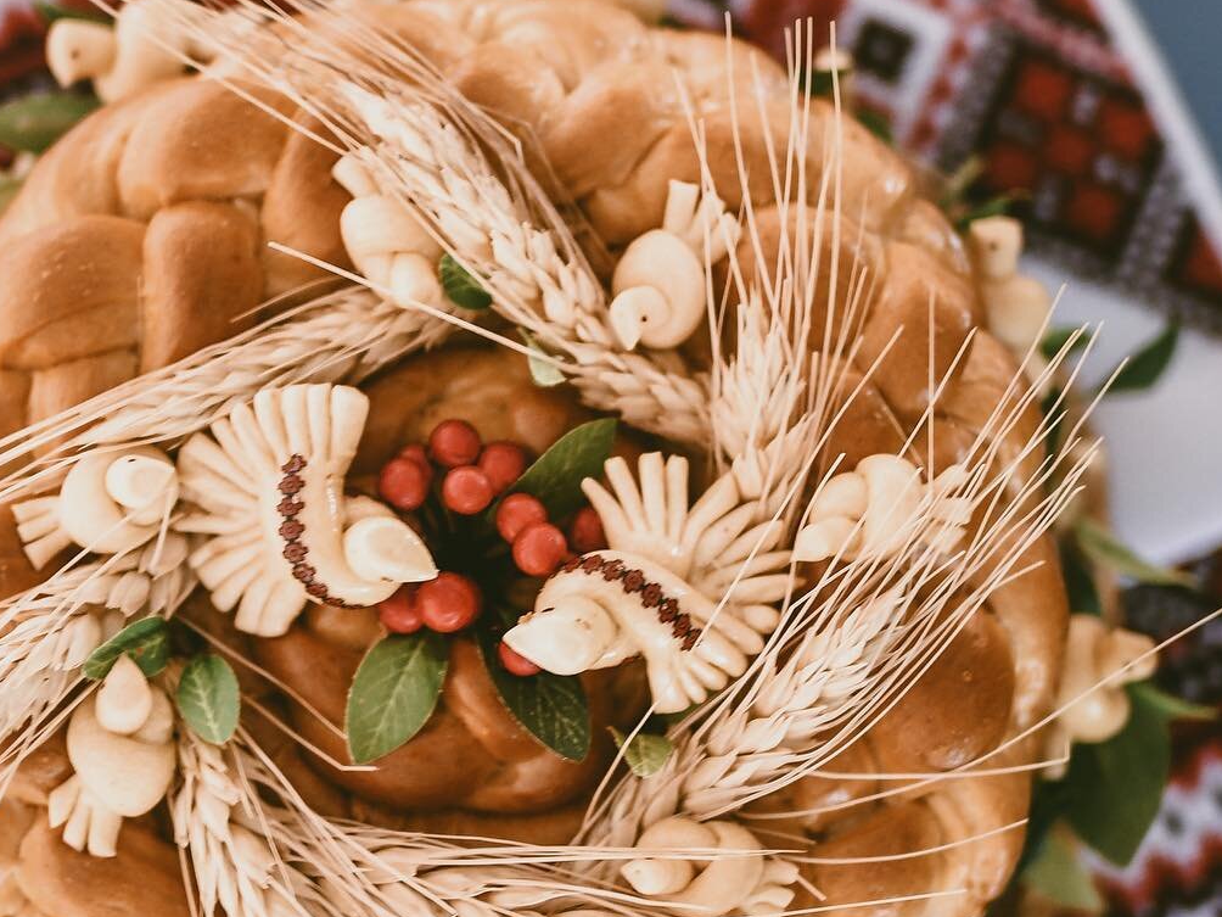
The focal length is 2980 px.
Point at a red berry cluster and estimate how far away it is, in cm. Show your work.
Location: (466, 499)
Edge pixels: (460, 420), (510, 671)
Span in the image = sqrt((510 - 460)^2 + (671 - 420)^2) = 256 px
True span ≈ 5.4 cm
Distance from the camera = focal length * true span / span in the image = 2980 * 5.4 / 256 = 62.9 cm
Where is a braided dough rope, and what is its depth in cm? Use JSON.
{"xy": [211, 269], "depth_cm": 64.6}
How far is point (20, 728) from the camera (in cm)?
63.9
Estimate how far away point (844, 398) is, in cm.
64.2
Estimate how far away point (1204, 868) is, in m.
0.924
